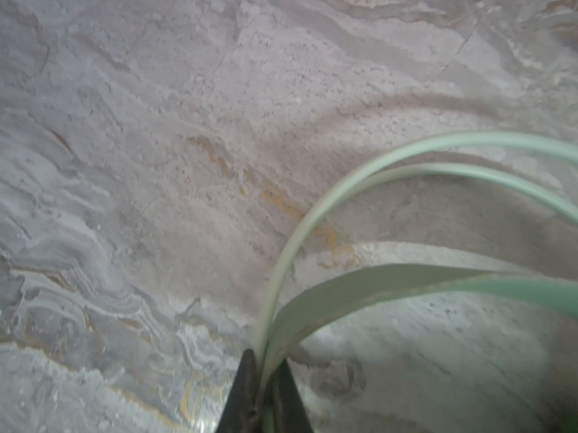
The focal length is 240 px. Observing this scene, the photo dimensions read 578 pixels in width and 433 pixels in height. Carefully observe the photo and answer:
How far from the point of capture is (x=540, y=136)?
147 mm

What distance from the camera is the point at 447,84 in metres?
0.149

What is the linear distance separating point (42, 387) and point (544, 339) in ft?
0.913

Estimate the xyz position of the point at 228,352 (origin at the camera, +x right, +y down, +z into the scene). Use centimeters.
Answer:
(-3.4, 7.1, 13.2)

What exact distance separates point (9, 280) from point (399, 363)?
9.20 inches

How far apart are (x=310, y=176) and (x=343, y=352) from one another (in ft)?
0.302

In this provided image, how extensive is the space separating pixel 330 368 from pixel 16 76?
0.259 meters

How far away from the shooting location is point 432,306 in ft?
0.450

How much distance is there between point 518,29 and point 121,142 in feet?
0.774

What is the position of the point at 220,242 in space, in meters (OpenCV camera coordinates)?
(-0.040, 0.014, 0.137)

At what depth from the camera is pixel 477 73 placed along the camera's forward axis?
15.0 cm

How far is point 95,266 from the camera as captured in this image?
0.437ft

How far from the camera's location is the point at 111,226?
0.136 meters

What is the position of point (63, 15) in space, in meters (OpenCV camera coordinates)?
(-0.148, -0.124, 0.147)

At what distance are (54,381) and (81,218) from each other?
0.091 meters

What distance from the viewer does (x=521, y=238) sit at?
0.142 meters

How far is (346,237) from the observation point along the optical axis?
13.9 cm

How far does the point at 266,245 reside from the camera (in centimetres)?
13.7
